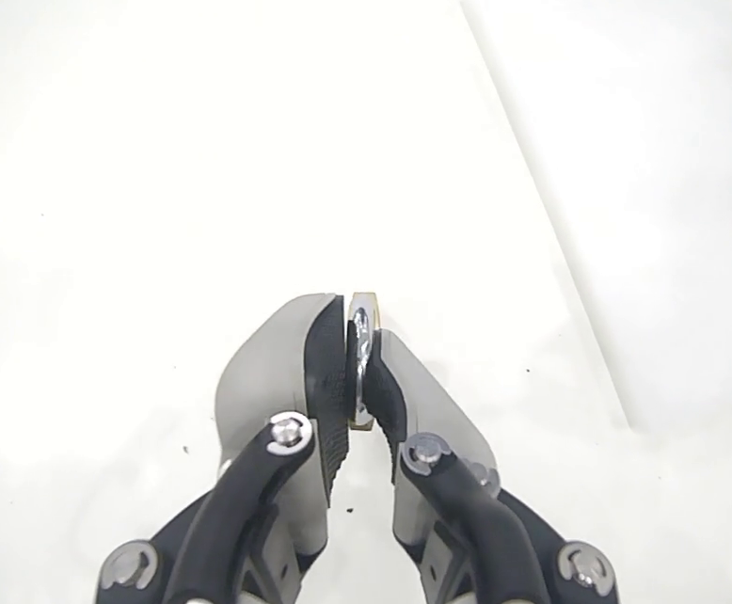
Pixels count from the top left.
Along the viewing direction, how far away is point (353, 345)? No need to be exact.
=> about 0.12 metres
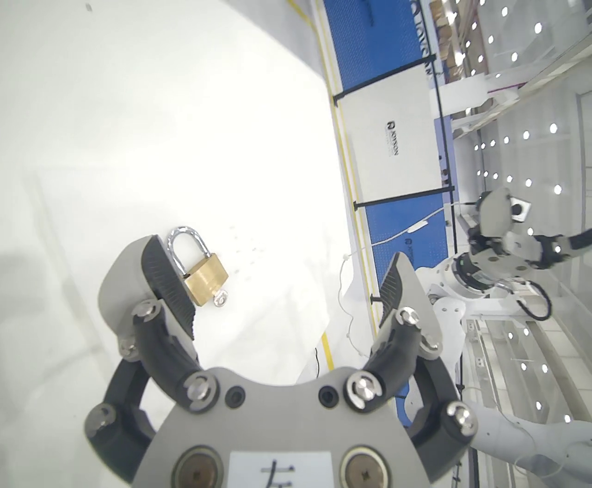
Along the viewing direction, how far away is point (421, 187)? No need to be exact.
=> about 2.67 metres
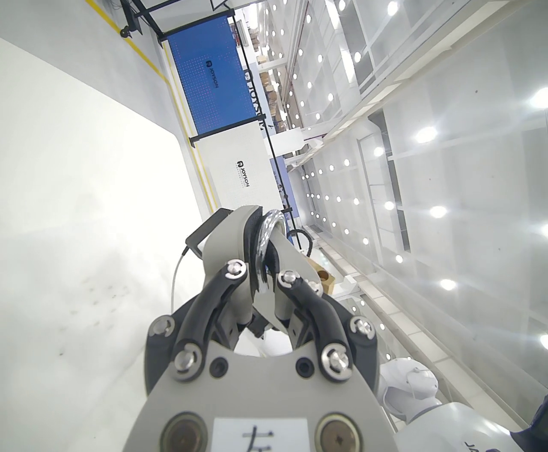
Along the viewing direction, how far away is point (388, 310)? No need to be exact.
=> about 5.14 metres
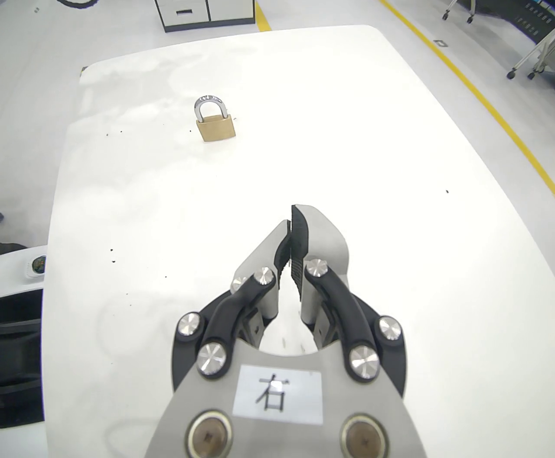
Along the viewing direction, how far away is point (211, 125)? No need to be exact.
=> about 0.27 metres
